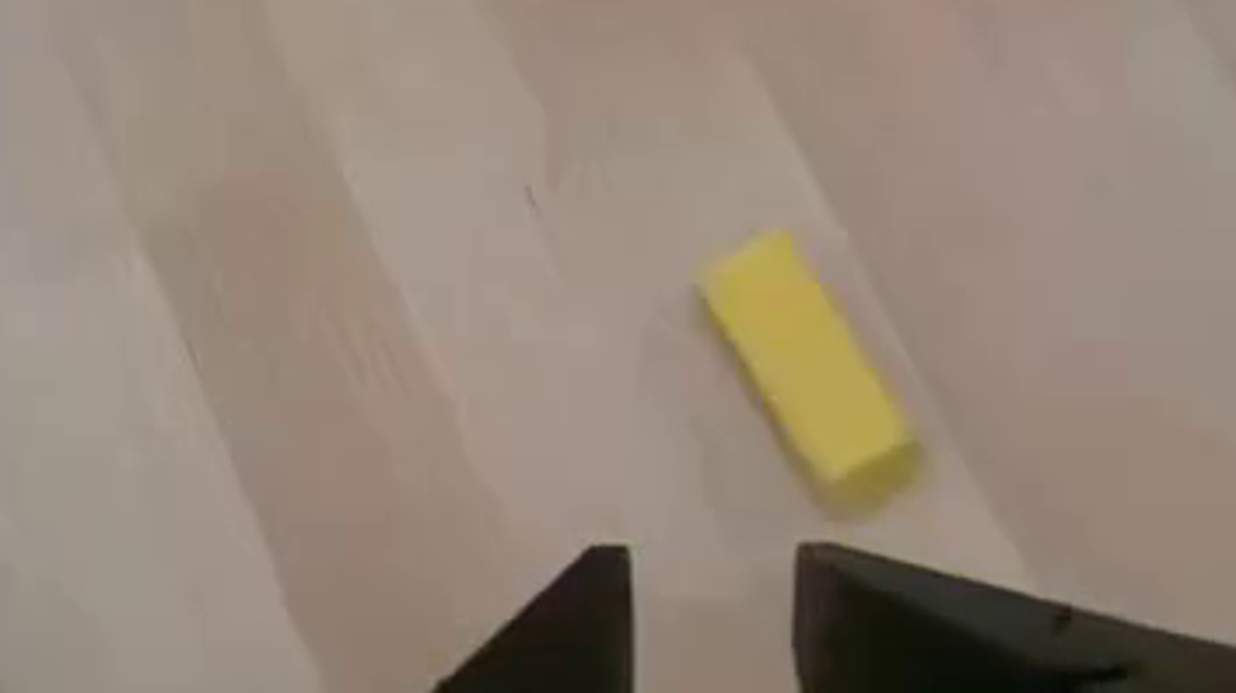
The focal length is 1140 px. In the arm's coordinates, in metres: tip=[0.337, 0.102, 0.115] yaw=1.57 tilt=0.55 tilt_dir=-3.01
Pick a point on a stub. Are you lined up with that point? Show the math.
Stub: at (807, 365)
Spot straight below the gripper: (717, 608)
Offset right in the image ≈ 0.019 m
Offset up in the image ≈ 0.049 m
Image right, in the arm's axes = (cos(yaw), sin(yaw)) = (cos(1.57), sin(1.57)) = (0.001, 1.000)
Image up, in the arm's axes = (-sin(yaw), cos(yaw)) = (-1.000, 0.001)
Move = offset right * image right + offset up * image up = 0.019 * (0.001, 1.000) + 0.049 * (-1.000, 0.001) = (-0.049, 0.019) m
New position = tip + move = (0.337, 0.102) + (-0.049, 0.019) = (0.288, 0.121) m
Length of the move = sqrt((-0.049)^2 + 0.019^2) = 0.053 m
Lined up (within 0.02 m)? 0.053 >= 0.02, so no
